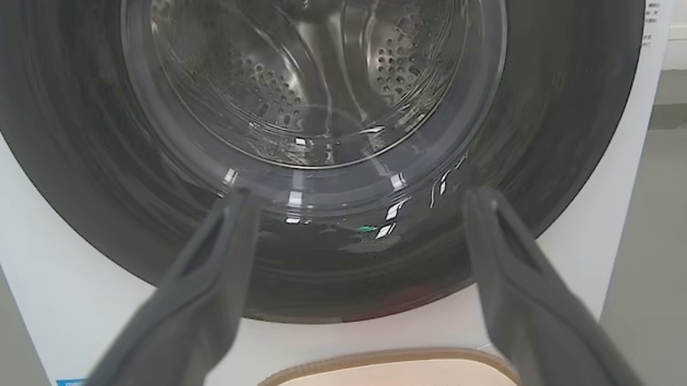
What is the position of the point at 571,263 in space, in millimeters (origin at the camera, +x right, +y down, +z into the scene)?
(239, 74, 548)

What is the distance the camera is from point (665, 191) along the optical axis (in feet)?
3.663

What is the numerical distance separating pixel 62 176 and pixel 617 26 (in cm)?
44.3

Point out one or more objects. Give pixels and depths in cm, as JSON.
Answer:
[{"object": "steel drum", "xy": [315, 64], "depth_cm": 47.3}]

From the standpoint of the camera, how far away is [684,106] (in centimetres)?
136.8

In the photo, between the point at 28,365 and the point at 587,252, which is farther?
the point at 28,365

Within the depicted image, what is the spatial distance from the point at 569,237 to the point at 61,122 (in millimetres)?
473

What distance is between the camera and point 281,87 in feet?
1.585

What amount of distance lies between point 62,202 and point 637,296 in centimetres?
83.2

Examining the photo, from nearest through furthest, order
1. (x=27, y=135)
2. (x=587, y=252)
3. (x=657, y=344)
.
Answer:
1. (x=27, y=135)
2. (x=587, y=252)
3. (x=657, y=344)

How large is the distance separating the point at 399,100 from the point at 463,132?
0.217 feet

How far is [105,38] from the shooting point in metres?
0.405

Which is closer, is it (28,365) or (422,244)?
(422,244)

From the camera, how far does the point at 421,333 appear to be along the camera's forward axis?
0.582m

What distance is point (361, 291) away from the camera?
49.7cm

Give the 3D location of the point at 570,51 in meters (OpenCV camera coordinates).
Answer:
(0.177, -0.109, 0.398)

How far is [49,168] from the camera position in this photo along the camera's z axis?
0.418m

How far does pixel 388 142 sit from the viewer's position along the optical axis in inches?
19.94
